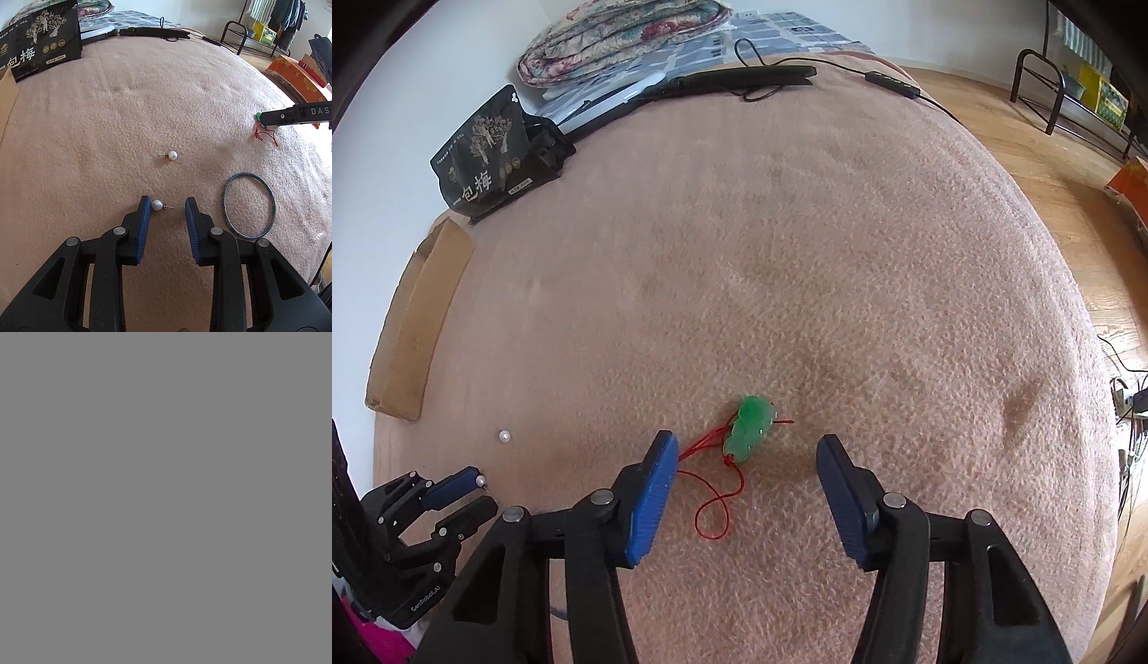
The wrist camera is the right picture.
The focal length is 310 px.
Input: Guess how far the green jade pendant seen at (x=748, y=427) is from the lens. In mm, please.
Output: 136 mm
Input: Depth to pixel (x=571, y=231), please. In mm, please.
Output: 228 mm
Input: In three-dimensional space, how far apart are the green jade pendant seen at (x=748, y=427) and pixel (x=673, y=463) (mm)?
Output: 38 mm
